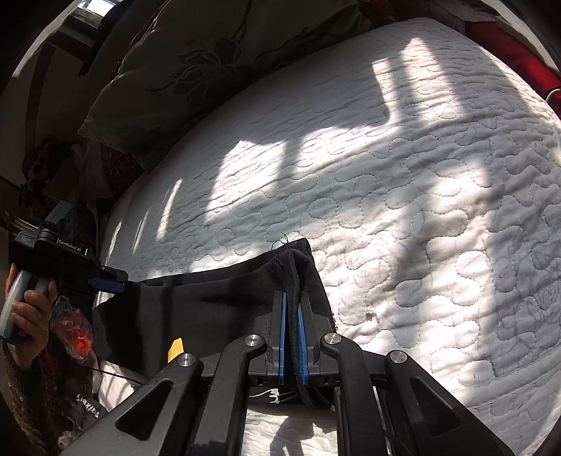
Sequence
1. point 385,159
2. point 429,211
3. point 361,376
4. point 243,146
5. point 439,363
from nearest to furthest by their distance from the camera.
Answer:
point 361,376 → point 439,363 → point 429,211 → point 385,159 → point 243,146

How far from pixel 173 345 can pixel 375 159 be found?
0.257 metres

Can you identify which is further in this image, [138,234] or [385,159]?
[138,234]

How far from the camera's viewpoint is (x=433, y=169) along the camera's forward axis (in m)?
0.111

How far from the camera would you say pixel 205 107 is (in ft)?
1.167

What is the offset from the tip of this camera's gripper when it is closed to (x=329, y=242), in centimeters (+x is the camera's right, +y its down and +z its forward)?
(2.7, -3.5, 1.2)

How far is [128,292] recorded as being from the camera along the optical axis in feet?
0.810

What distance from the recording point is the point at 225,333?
0.516 feet

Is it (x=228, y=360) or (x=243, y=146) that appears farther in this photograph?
(x=243, y=146)

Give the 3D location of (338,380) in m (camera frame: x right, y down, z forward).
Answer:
(0.019, 0.051, 0.066)

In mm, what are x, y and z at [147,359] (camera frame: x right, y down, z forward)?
(-183, 156, 209)

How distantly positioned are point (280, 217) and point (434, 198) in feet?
0.376

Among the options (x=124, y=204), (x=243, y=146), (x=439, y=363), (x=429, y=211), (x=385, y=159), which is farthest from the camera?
(x=124, y=204)

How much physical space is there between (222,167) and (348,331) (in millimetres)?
218

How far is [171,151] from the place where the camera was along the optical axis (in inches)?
16.26

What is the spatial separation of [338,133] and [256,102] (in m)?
0.168

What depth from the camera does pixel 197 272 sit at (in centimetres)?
19.4

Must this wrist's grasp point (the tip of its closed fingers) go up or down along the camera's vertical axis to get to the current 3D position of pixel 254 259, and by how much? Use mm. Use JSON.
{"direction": "up", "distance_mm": 23}

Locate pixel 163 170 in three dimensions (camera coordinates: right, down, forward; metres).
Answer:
(-0.254, -0.145, 0.378)

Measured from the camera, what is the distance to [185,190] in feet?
0.884

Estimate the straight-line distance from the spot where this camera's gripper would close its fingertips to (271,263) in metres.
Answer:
0.029

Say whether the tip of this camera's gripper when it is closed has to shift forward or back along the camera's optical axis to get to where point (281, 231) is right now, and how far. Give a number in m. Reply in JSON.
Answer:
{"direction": "forward", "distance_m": 0.036}

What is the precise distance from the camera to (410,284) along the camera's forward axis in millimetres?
105

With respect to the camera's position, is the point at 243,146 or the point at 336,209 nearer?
the point at 336,209

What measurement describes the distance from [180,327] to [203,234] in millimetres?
102

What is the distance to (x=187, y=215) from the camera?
0.814 ft

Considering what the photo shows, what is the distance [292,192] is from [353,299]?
0.314ft
